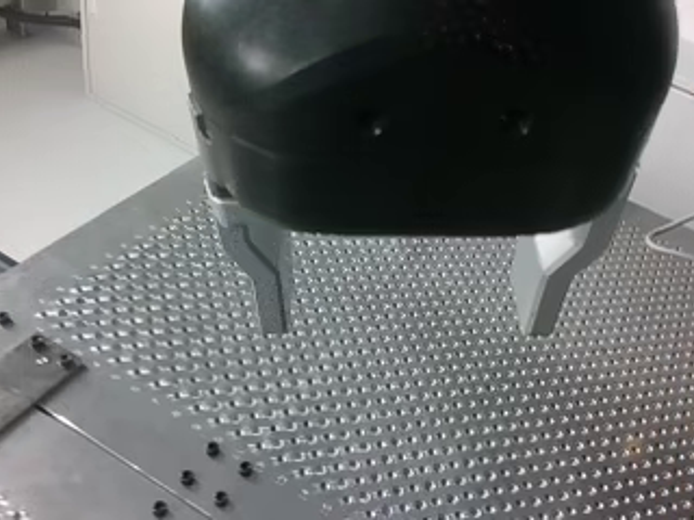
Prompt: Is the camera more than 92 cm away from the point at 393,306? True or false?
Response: False

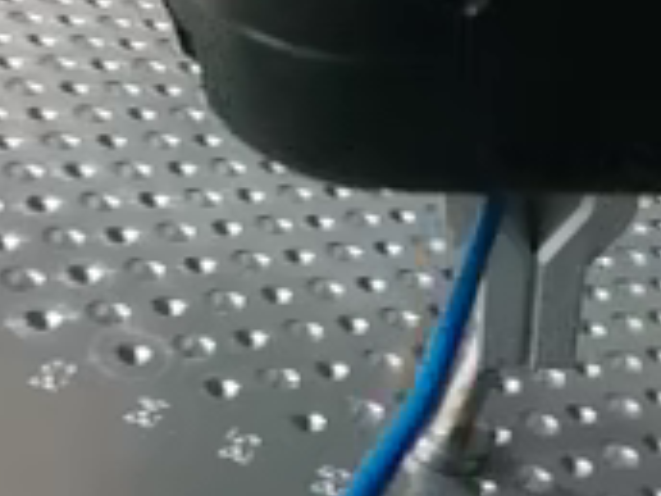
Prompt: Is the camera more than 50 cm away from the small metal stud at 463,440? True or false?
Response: False

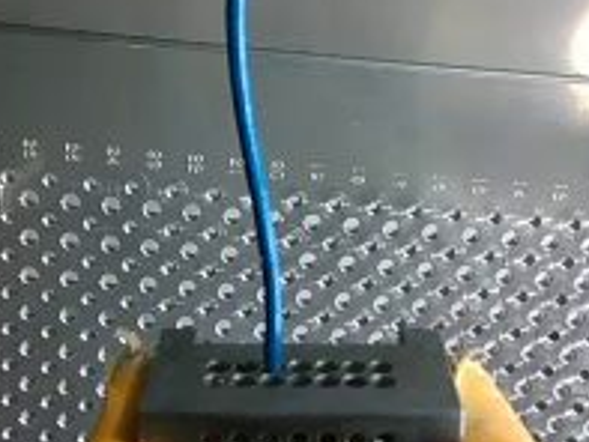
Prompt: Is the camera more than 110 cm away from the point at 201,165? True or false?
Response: False

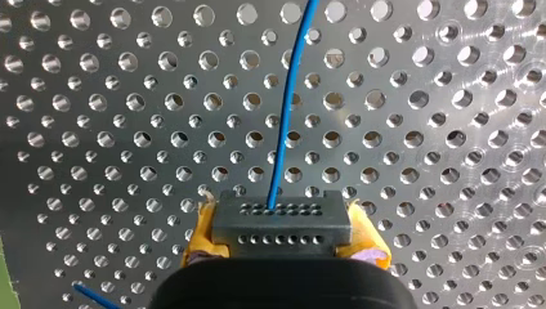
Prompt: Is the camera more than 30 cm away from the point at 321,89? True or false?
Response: False

